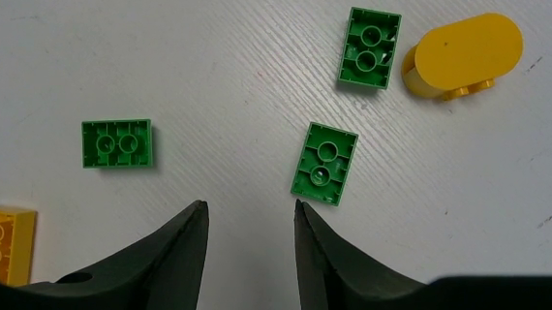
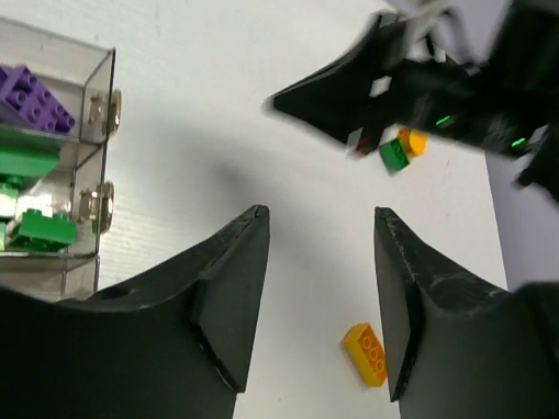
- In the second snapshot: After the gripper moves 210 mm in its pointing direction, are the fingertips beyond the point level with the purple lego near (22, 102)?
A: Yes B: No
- A
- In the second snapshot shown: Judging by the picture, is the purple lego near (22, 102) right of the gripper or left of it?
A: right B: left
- B
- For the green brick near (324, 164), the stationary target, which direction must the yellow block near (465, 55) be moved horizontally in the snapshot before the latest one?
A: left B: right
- A
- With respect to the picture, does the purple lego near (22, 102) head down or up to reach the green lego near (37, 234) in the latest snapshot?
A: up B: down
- B
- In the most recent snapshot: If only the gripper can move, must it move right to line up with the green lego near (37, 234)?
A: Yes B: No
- B
